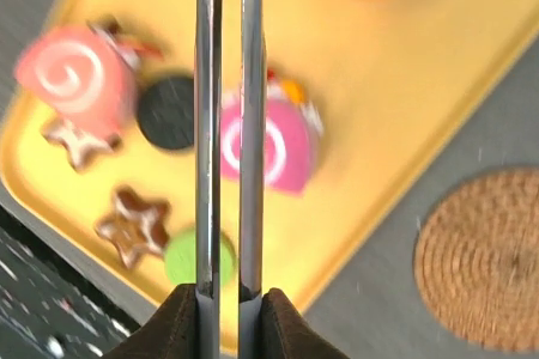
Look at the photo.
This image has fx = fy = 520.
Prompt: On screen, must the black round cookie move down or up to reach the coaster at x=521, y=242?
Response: down

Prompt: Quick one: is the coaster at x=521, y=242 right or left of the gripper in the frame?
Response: right

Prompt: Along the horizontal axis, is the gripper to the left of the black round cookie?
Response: no

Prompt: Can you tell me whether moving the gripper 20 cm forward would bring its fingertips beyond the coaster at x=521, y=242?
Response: yes

